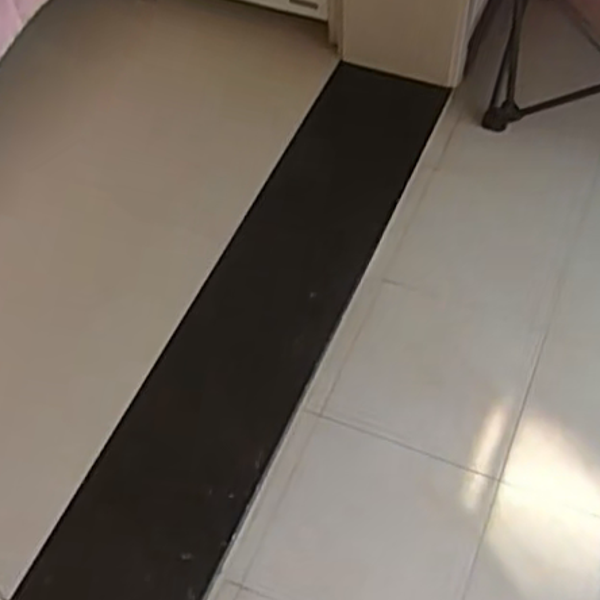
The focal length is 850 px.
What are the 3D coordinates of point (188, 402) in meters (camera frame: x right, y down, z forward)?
(-0.179, 0.164, 1.355)

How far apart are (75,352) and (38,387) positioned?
9.2 cm

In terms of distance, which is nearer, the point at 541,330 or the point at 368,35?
the point at 541,330

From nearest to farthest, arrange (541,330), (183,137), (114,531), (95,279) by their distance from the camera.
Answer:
(114,531) < (541,330) < (95,279) < (183,137)

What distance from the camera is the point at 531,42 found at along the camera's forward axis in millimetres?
1620

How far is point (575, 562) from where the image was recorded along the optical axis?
3.897ft

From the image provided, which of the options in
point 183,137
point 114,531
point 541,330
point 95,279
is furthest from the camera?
point 183,137

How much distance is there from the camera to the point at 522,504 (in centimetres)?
125.9

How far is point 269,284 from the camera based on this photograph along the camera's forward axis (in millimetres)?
1507

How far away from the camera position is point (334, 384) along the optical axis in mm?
1389

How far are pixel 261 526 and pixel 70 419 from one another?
19.63 inches

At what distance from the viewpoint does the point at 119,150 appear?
1807mm

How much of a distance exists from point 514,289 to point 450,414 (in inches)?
12.70

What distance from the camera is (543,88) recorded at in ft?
5.437

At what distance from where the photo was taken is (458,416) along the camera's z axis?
4.429 feet

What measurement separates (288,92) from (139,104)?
0.331 metres

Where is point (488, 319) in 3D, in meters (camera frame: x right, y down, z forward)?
(0.335, 0.035, 1.501)

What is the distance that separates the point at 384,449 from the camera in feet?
4.363

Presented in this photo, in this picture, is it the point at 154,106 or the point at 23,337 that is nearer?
the point at 23,337

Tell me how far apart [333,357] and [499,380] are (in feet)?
0.916

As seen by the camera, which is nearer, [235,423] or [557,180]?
[235,423]

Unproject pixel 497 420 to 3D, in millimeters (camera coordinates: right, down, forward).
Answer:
(317, 194, 1351)

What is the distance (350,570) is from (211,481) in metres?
0.243
